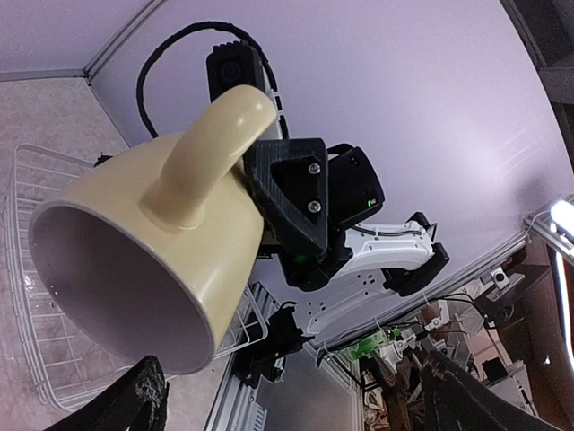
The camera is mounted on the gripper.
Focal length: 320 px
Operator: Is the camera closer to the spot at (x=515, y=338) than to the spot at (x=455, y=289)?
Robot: No.
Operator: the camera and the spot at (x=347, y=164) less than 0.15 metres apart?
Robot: No.
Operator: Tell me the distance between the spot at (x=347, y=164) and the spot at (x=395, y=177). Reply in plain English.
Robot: Close to 0.466 metres.
